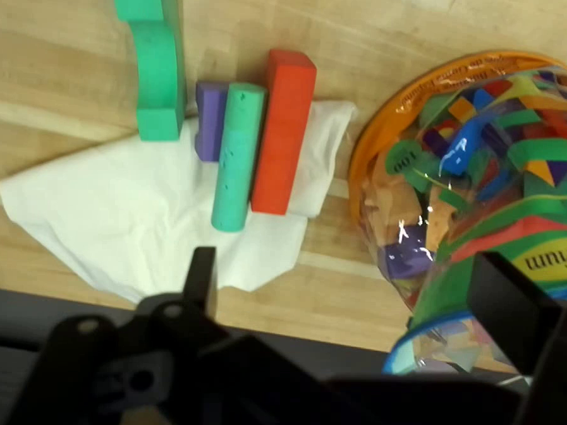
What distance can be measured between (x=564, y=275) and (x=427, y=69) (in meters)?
0.28

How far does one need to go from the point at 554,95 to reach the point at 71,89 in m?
0.46

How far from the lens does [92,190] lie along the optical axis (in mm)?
520

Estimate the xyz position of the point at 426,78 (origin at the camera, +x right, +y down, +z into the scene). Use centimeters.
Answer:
(14.7, -13.8, 48.7)

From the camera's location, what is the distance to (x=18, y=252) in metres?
0.61

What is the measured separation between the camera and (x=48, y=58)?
1.507 ft

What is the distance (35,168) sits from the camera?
1.674 feet

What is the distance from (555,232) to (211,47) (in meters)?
0.34

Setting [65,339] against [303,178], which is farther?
[303,178]

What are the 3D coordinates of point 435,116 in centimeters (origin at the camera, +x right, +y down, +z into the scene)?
(14.8, -9.4, 46.2)

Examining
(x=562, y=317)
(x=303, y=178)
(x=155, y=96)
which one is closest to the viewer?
(x=562, y=317)

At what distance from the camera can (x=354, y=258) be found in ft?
2.20

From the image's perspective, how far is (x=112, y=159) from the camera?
0.51m

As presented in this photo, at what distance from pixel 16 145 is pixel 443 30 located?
475 mm

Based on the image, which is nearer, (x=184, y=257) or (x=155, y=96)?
(x=155, y=96)

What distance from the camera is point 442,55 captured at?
485 mm

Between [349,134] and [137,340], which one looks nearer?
[137,340]

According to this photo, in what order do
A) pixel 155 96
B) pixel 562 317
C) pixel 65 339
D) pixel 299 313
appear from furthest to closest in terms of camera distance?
1. pixel 299 313
2. pixel 155 96
3. pixel 562 317
4. pixel 65 339

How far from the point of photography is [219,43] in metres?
0.46

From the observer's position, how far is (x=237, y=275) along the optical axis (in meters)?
0.65

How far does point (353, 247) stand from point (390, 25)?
11.96 inches

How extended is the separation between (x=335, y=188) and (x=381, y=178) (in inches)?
3.79

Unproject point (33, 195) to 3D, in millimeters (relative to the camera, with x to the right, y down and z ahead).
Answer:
(-284, -19, 513)
